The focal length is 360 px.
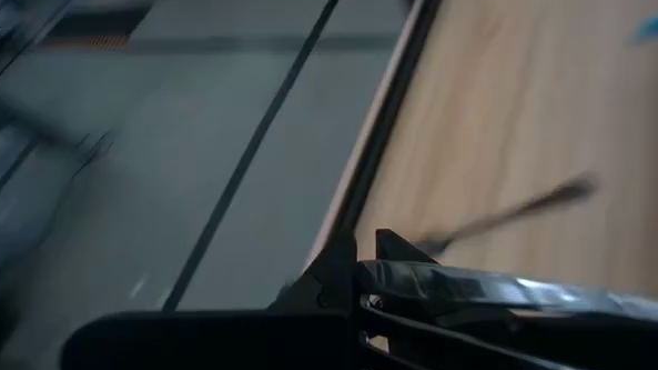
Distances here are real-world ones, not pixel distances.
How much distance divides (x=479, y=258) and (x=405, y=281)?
0.278m

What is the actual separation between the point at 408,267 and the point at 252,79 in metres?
2.064

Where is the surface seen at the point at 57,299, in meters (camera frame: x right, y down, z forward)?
(-1.293, 0.545, 1.735)

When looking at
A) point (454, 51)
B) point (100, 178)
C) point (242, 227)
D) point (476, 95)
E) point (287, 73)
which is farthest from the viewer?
point (100, 178)

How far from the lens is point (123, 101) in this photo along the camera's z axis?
2.423 m

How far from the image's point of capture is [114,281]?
1646mm

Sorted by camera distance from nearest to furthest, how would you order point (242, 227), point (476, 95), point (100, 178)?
point (476, 95)
point (242, 227)
point (100, 178)

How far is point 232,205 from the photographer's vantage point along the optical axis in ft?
5.252

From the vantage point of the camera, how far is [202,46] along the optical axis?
239.4cm

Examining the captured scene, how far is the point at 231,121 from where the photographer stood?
6.208 ft

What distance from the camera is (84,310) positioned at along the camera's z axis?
5.361 ft

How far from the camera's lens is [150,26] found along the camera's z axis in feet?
9.362

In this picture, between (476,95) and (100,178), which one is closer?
(476,95)

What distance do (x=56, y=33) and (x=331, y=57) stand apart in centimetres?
321.6

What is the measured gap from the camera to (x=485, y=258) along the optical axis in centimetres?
31.8

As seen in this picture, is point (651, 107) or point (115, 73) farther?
point (115, 73)

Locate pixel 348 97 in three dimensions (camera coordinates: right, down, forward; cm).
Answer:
(9.3, -40.2, 164.9)

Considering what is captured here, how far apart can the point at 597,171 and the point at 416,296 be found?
33.6 centimetres

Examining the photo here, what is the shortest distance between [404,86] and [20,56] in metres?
4.507

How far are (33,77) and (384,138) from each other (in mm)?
3908

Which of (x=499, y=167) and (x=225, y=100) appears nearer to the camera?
(x=499, y=167)

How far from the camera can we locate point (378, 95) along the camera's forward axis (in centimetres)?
44.1

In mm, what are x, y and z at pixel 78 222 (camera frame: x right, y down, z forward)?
(-1350, 204, 1963)
